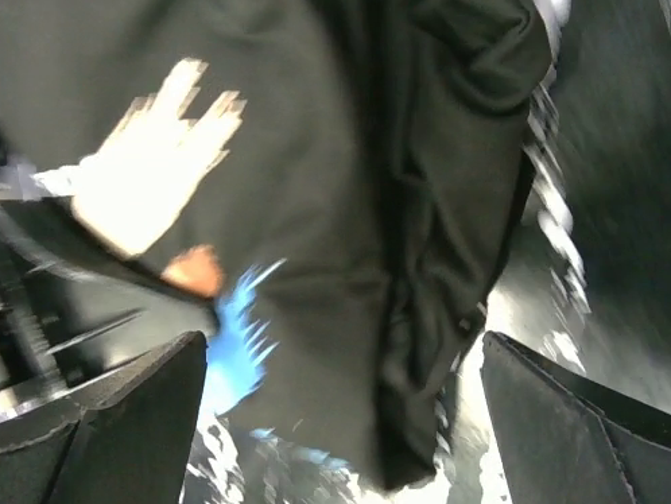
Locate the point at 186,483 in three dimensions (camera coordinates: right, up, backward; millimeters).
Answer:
(-93, -144, -323)

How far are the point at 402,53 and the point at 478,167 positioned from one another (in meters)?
0.044

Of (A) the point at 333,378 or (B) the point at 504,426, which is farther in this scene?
(A) the point at 333,378

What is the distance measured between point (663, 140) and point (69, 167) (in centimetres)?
21.7

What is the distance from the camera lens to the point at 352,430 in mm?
185

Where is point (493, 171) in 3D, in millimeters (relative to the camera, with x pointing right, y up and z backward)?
(50, 25, -166)

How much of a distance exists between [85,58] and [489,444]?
0.207 m

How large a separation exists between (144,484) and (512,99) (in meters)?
0.139

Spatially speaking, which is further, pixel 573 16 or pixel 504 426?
pixel 573 16

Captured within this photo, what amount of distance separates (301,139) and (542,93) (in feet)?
0.243

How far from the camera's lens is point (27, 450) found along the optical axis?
6.9cm

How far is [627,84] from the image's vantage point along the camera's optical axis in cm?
14.3

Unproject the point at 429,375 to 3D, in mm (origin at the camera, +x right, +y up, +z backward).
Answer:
(34, -45, -189)

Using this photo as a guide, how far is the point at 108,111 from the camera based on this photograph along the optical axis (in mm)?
205

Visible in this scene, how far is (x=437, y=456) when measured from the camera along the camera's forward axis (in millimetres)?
205

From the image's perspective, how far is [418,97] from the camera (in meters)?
0.173

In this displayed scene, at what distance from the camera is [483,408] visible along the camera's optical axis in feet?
0.620

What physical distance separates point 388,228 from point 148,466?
0.107 metres

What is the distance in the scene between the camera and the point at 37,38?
20.5 centimetres

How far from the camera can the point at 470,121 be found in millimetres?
166

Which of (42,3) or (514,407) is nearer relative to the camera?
(514,407)

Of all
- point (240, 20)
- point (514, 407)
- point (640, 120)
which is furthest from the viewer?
point (240, 20)

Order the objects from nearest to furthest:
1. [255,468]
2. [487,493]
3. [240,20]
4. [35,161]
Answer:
[240,20], [487,493], [35,161], [255,468]
